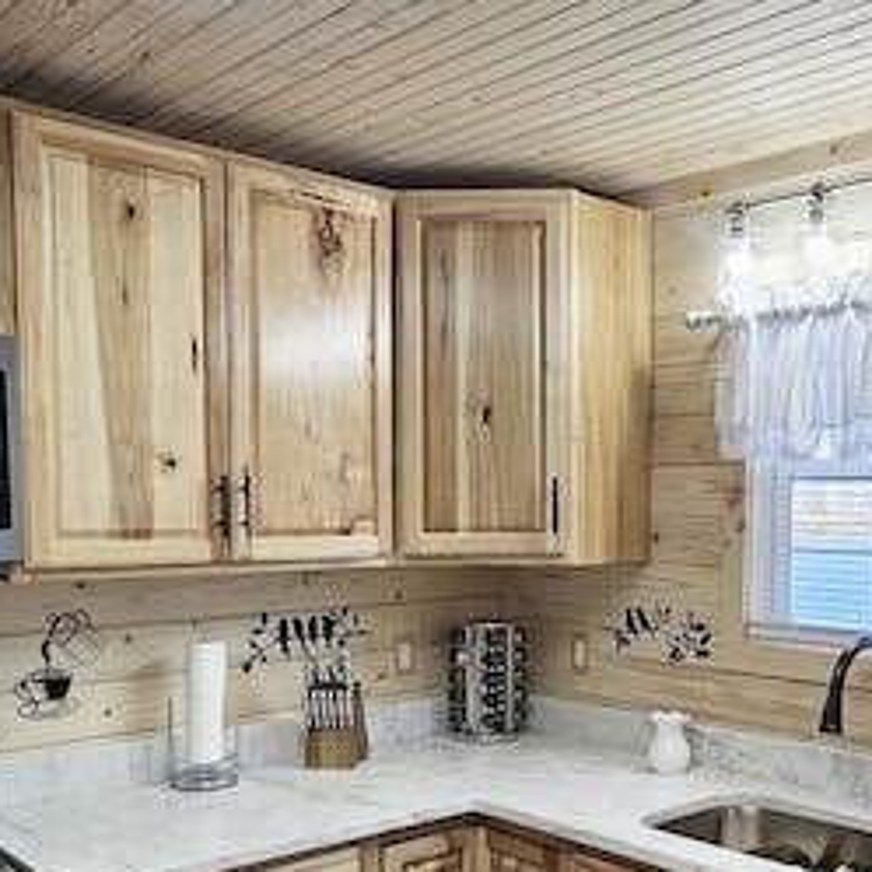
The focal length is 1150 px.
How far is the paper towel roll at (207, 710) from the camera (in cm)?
263.8
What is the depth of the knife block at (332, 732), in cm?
286.9
